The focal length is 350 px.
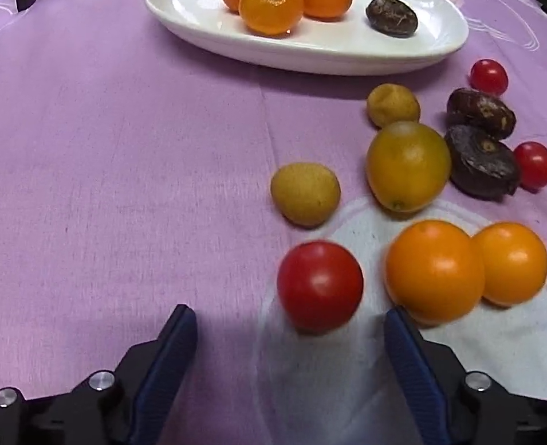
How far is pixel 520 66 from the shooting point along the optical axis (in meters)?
0.24

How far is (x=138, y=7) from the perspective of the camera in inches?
9.78

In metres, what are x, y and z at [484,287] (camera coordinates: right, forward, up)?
(0.084, 0.120, -0.026)

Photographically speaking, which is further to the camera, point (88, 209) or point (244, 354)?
point (88, 209)

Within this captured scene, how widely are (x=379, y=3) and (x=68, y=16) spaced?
0.911 ft

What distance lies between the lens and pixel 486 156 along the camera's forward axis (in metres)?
0.15

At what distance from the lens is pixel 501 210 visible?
15.8 centimetres

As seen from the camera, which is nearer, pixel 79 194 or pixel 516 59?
pixel 79 194

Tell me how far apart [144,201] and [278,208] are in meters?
0.06

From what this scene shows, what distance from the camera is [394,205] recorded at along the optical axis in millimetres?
139

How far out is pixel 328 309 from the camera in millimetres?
107

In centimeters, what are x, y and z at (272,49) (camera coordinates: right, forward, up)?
(-0.1, 16.3, 8.7)

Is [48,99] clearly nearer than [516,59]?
Yes

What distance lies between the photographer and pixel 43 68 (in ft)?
0.67

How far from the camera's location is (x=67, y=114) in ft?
0.58

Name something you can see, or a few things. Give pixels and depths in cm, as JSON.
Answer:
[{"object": "red tomato", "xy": [319, 285], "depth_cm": 10.7}]

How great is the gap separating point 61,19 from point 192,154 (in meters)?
0.24

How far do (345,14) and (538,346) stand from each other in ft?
0.88
